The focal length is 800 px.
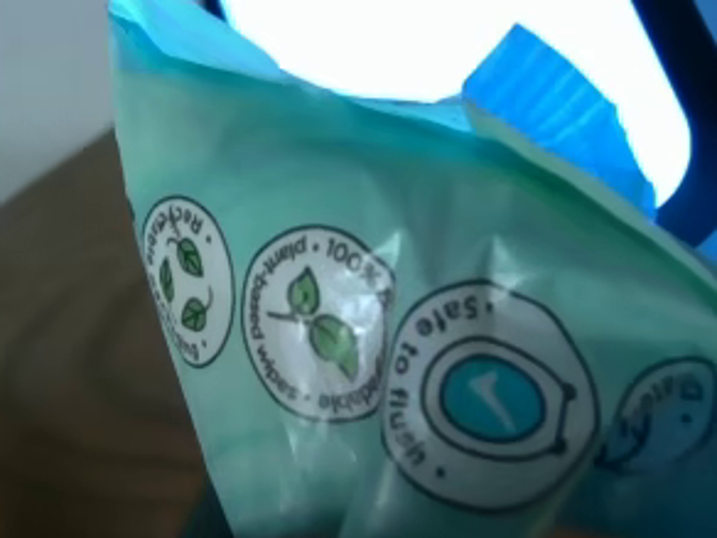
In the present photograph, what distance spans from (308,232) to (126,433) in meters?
0.242

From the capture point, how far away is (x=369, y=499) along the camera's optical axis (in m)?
0.062

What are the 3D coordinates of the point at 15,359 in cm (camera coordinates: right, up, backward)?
(-16.0, -4.2, -36.4)

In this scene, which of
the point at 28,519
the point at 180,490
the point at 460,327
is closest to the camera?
the point at 460,327

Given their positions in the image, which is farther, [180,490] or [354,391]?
[180,490]

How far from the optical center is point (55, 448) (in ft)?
1.051

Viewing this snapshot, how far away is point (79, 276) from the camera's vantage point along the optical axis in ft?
1.093

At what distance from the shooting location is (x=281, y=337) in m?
0.066

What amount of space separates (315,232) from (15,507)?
1.054 feet

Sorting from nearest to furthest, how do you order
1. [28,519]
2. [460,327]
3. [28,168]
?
[460,327] < [28,519] < [28,168]

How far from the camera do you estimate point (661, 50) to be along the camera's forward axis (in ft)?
0.305

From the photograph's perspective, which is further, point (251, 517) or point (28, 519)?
point (28, 519)

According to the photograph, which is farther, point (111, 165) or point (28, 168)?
point (28, 168)

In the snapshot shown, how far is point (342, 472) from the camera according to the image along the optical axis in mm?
63

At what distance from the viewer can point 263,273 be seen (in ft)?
0.219

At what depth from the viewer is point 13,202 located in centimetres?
40.0

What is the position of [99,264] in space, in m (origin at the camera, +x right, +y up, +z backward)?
(-0.107, 0.002, -0.323)

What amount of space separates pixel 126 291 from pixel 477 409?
10.41 inches

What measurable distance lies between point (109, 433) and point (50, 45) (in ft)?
0.471

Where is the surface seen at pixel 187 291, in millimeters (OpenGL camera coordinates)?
(-15, -2, -71)

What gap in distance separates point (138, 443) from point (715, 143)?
23.3 centimetres

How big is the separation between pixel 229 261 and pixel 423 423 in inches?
0.85

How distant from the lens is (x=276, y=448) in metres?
0.065
